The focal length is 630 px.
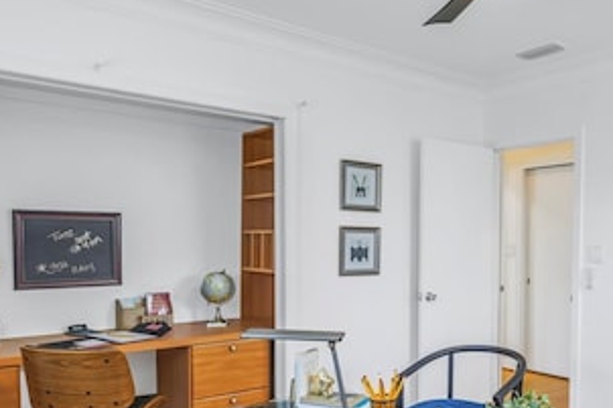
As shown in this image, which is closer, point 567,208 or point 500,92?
point 500,92

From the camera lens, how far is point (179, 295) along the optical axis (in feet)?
13.6

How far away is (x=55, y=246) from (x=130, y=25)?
51.7 inches

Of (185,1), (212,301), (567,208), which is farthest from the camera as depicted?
(567,208)

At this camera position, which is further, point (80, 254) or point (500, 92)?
point (500, 92)

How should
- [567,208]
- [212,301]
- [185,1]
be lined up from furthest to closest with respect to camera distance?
1. [567,208]
2. [212,301]
3. [185,1]

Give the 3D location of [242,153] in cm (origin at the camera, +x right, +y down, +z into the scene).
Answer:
(-39, -32, 436)

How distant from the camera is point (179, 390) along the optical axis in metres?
3.61

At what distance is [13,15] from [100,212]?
125 cm

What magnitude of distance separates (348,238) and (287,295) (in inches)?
21.6

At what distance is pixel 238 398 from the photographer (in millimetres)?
3607

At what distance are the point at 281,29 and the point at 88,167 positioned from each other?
4.46ft

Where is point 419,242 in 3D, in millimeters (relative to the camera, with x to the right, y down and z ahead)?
(762, 262, 4138)

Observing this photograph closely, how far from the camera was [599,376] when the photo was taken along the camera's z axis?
3.66m

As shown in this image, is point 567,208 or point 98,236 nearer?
point 98,236

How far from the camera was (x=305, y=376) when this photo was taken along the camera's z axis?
2.13m

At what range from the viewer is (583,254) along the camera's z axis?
3796 millimetres

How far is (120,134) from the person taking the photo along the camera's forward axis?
4.01m

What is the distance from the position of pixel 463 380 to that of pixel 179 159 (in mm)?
2373

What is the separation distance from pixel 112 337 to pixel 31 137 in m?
1.17

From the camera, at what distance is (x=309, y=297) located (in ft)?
12.3

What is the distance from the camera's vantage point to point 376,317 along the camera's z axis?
403 cm

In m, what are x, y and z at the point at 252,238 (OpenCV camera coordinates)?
(-0.32, 0.24, 4.18)
